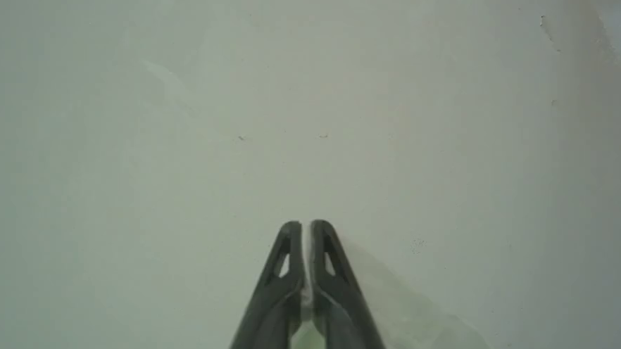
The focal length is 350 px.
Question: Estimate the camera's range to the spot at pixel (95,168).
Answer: Looks like 0.132 metres.

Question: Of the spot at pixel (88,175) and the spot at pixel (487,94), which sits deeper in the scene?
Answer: Probably the spot at pixel (487,94).

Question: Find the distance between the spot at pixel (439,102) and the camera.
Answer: Depth: 0.173 metres.

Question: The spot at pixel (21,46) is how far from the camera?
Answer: I'd say 0.140 metres.

